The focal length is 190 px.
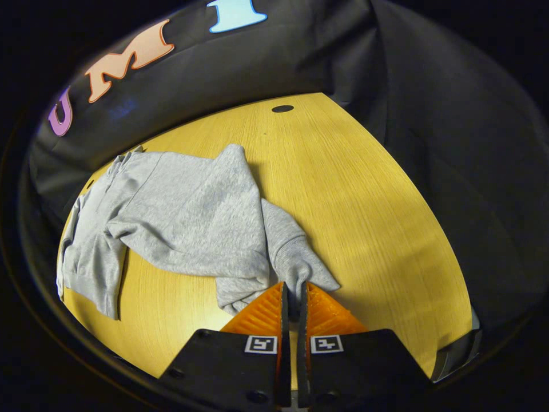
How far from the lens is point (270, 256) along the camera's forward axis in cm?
16.1

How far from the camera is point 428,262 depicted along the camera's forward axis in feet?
0.41

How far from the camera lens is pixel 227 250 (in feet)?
0.57

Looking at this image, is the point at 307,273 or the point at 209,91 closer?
the point at 307,273

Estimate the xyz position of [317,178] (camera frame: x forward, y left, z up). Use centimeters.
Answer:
(22.6, -5.4, 3.9)

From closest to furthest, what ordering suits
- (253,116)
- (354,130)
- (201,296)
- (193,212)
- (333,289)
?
1. (333,289)
2. (201,296)
3. (193,212)
4. (354,130)
5. (253,116)

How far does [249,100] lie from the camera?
0.48 meters

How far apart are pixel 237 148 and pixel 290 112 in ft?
0.76

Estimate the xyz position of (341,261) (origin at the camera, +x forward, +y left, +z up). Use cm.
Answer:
(15.4, -6.1, -5.9)

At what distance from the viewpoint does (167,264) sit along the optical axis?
0.580 feet

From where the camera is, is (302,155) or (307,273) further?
(302,155)

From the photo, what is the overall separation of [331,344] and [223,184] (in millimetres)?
205

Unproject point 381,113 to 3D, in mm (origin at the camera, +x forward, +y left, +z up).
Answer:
(504, -375, 390)

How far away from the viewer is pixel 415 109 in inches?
13.90

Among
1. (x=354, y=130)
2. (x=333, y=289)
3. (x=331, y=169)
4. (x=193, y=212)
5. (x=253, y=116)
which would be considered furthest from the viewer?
(x=253, y=116)

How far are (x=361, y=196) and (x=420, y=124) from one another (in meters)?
0.46

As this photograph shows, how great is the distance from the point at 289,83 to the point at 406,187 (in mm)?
490

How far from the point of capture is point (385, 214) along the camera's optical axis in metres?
0.17

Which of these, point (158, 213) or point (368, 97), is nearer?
point (158, 213)

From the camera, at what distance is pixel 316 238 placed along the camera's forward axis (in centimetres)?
17.5

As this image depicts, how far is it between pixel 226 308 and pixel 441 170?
0.61 metres

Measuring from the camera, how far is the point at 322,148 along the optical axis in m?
0.27
